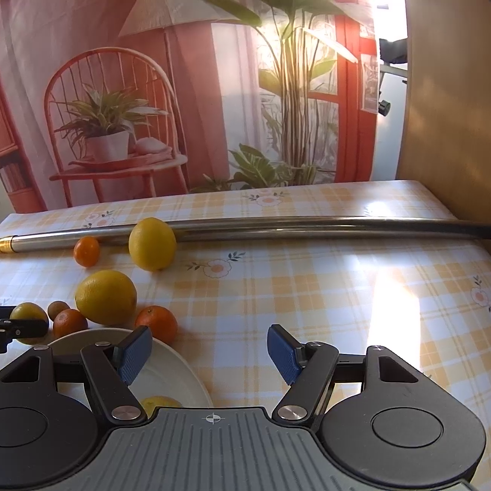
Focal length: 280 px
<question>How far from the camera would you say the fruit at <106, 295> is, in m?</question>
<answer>0.244 m</answer>
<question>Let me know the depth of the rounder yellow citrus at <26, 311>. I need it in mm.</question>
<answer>242 mm</answer>
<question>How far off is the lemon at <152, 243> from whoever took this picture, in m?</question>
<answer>0.296 m</answer>
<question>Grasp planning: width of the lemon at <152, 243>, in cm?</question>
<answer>5.3 cm</answer>
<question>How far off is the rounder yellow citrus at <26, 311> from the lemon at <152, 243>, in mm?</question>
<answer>154 mm</answer>
